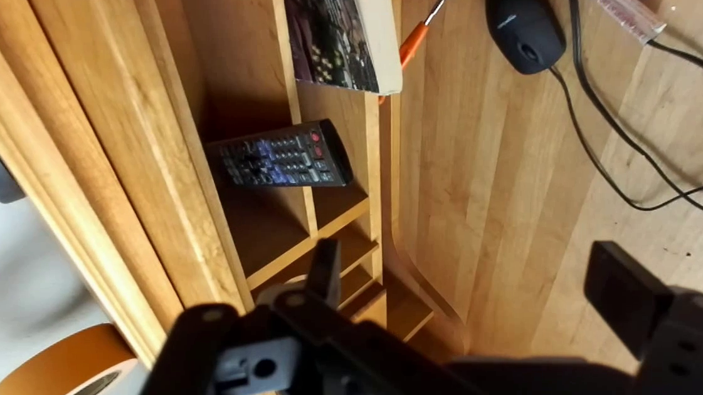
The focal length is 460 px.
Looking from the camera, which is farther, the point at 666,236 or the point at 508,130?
the point at 508,130

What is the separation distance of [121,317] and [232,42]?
227mm

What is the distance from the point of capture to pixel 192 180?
26.3 cm

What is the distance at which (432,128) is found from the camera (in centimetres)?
62.0

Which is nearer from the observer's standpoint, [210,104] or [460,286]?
[210,104]

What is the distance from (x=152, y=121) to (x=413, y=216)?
567mm

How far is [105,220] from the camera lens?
0.270m

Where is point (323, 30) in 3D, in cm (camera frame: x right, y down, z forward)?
(-2.2, -13.5, 37.7)

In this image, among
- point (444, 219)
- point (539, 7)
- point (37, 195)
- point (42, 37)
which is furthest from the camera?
point (444, 219)

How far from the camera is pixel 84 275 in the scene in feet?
0.905

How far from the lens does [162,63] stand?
0.226 metres

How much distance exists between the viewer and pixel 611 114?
42.9 centimetres

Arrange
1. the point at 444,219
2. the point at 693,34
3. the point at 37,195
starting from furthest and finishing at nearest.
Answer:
the point at 444,219, the point at 693,34, the point at 37,195

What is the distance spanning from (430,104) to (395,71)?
24.1 cm

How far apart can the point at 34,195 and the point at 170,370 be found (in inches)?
7.44

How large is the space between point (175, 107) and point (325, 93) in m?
0.243

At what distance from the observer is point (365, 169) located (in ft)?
1.586

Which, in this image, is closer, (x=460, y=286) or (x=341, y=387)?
(x=341, y=387)

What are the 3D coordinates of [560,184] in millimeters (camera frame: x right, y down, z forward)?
(237, -14, 509)

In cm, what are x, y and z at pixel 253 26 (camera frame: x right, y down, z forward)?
(-7.3, -12.8, 35.3)

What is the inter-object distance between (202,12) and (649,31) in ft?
1.200

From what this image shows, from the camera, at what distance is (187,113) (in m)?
0.251

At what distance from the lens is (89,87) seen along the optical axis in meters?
0.229
